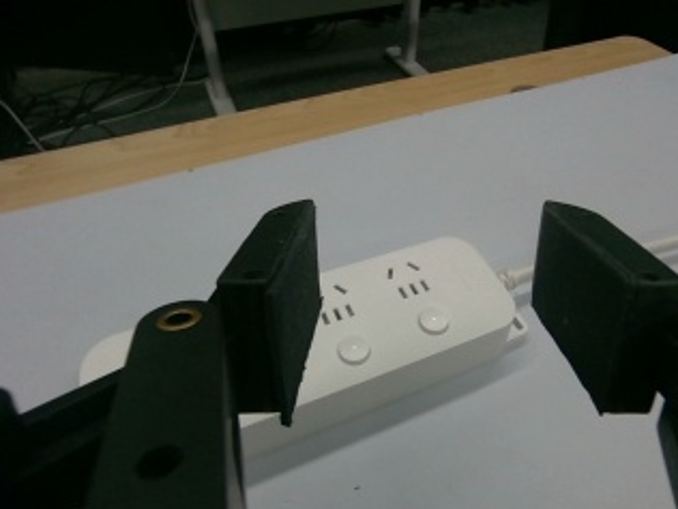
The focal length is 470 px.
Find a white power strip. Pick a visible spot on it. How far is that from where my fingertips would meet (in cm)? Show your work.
Where the fingertips would meet: pixel (415, 237), depth ≈ 10.8 cm
White power strip: pixel (419, 318), depth ≈ 22.9 cm
Forward = object depth - fingertip depth = 22.9 - 10.8 = 12.1 cm
Right of the fingertips ≈ 0.7 cm
Down from the fingertips ≈ 3.4 cm
Straight-line distance = √(forward² + right² + down²) = √(12.1² + 0.7² + 3.4²) = 12.6 cm
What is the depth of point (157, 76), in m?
1.790
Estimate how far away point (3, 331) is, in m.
0.247
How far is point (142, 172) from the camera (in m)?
0.373
